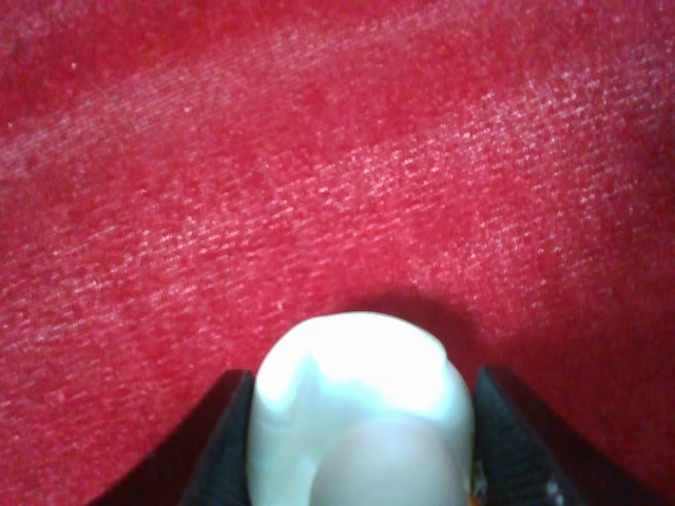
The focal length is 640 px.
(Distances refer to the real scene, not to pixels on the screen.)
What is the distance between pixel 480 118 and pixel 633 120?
0.098ft

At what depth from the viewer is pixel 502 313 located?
0.13m

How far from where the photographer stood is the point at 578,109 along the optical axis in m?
0.13

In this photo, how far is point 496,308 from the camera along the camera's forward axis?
134 mm

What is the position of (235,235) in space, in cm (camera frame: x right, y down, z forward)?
(-2.1, -0.3, 13.3)

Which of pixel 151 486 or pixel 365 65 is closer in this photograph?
pixel 151 486

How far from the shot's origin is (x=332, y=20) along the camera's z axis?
0.413 feet

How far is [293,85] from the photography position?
128 millimetres

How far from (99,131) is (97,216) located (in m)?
0.02

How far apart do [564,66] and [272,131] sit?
2.31 inches

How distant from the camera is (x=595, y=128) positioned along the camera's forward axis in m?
0.13

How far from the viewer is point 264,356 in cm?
13.6

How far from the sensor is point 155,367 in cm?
13.7

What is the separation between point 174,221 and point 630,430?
105 mm

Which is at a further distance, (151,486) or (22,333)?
(22,333)

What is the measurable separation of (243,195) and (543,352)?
0.07 m

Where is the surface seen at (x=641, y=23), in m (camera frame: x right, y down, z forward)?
(0.059, -0.044, 0.125)

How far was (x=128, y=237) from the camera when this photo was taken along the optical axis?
0.13 metres

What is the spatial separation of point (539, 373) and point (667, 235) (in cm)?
3.8

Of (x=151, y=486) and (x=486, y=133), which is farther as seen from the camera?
(x=486, y=133)

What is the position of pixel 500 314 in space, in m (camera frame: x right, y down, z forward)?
(0.034, 0.014, 0.134)
